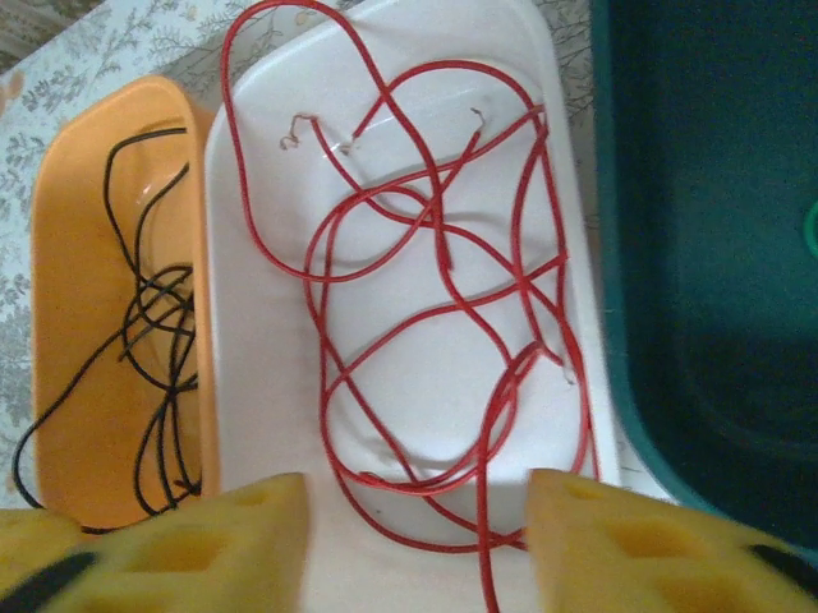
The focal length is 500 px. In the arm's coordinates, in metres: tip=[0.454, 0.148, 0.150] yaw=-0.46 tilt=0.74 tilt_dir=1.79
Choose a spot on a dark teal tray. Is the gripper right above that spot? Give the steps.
Dark teal tray: pixel (708, 82)
Spot straight below the gripper: (572, 421)
Error right in the picture ≈ 0.059 m
Error up in the picture ≈ 0.128 m
Picture right, in the arm's axes = (cos(yaw), sin(yaw)) = (cos(-0.46), sin(-0.46)) = (0.896, -0.444)
Picture up, in the arm's axes = (-sin(yaw), cos(yaw)) = (0.444, 0.896)
Move = error right · picture right + error up · picture up = 0.059 · (0.896, -0.444) + 0.128 · (0.444, 0.896) = (0.110, 0.088) m
Goal = tip + move = (0.454, 0.148) + (0.110, 0.088) = (0.564, 0.236) m
Distance to move = √(0.110² + 0.088²) = 0.141 m
Lined up (within 0.02 m)? 0.141 ≥ 0.02, so no
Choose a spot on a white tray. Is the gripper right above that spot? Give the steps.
White tray: pixel (430, 382)
Spot straight below the gripper: (572, 421)
Error right in the picture ≈ -0.065 m
Error up in the picture ≈ 0.016 m
Picture right, in the arm's axes = (cos(yaw), sin(yaw)) = (cos(-0.46), sin(-0.46)) = (0.896, -0.444)
Picture up, in the arm's axes = (-sin(yaw), cos(yaw)) = (0.444, 0.896)
Move = error right · picture right + error up · picture up = -0.065 · (0.896, -0.444) + 0.016 · (0.444, 0.896) = (-0.051, 0.043) m
Goal = tip + move = (0.454, 0.148) + (-0.051, 0.043) = (0.403, 0.191) m
Distance to move = √((-0.051)² + 0.043²) = 0.067 m
Lined up (within 0.02 m)? 0.067 ≥ 0.02, so no
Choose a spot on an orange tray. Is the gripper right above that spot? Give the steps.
Orange tray: pixel (90, 439)
Spot straight below the gripper: (572, 421)
Error right in the picture ≈ -0.291 m
Error up in the picture ≈ -0.019 m
Picture right, in the arm's axes = (cos(yaw), sin(yaw)) = (cos(-0.46), sin(-0.46)) = (0.896, -0.444)
Picture up, in the arm's axes = (-sin(yaw), cos(yaw)) = (0.444, 0.896)
Move = error right · picture right + error up · picture up = -0.291 · (0.896, -0.444) + (-0.019) · (0.444, 0.896) = (-0.269, 0.112) m
Goal = tip + move = (0.454, 0.148) + (-0.269, 0.112) = (0.185, 0.260) m
Distance to move = √((-0.269)² + 0.112²) = 0.291 m
Lined up (within 0.02 m)? 0.291 ≥ 0.02, so no
